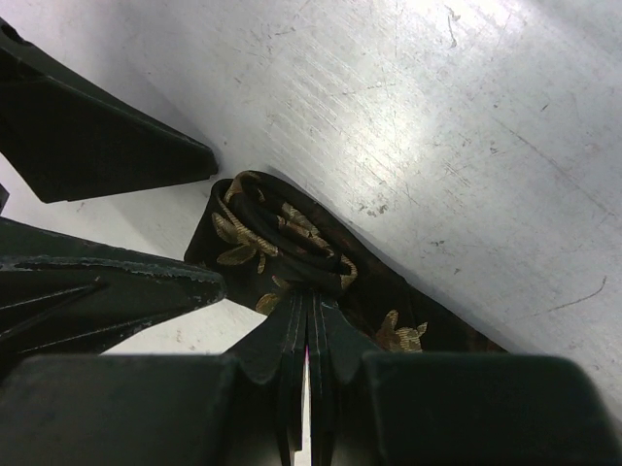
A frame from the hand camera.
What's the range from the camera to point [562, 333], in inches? 5
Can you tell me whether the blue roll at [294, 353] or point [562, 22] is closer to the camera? no blue roll in this image
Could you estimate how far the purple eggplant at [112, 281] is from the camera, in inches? not found
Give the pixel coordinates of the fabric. [303, 264]
